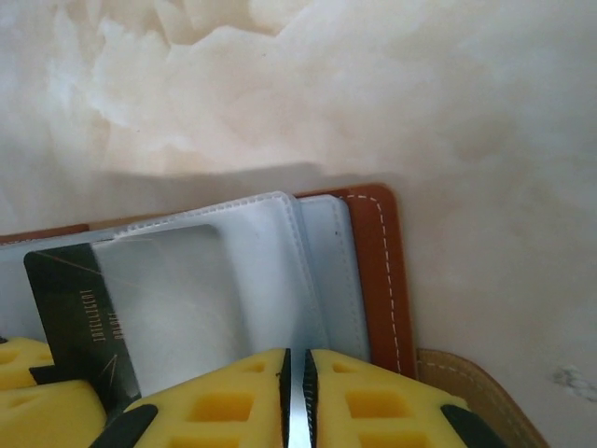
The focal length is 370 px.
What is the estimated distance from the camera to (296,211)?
0.090 m

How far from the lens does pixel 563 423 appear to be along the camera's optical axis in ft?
0.256

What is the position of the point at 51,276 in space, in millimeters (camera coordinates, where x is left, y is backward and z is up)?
(66, -97, -13)

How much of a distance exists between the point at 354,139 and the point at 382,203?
1.7 centimetres

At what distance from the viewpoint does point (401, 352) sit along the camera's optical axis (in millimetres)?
88

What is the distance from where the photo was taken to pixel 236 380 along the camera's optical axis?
0.239 ft

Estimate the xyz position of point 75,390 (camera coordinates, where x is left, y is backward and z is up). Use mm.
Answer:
(57, -93, -42)

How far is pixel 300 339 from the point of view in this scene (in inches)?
3.70

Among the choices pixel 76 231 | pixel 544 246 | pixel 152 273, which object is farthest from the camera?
pixel 76 231

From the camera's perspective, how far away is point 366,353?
91 mm

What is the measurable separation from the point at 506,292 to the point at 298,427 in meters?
0.064

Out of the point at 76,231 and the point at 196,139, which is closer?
the point at 196,139

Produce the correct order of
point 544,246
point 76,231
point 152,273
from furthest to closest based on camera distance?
point 76,231, point 152,273, point 544,246

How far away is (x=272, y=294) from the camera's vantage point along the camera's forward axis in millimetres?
94

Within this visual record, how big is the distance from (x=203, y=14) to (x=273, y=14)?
0.86 inches

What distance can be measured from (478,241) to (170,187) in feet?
0.284

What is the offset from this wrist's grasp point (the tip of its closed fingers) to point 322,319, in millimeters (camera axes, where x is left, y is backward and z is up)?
(-5, 1, 12)

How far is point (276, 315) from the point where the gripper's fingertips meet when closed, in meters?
0.014

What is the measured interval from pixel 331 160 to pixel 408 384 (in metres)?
0.053

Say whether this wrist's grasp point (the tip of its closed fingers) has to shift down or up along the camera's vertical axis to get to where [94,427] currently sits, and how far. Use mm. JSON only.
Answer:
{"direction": "down", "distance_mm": 17}

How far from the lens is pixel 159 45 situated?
107 millimetres

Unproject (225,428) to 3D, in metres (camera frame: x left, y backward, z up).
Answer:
(0.012, -0.058, -0.032)

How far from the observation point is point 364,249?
3.48 inches

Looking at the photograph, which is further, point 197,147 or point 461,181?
point 197,147

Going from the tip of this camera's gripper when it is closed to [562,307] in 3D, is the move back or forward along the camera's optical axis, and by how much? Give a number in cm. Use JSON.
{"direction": "back", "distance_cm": 1.8}

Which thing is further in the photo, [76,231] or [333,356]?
[76,231]
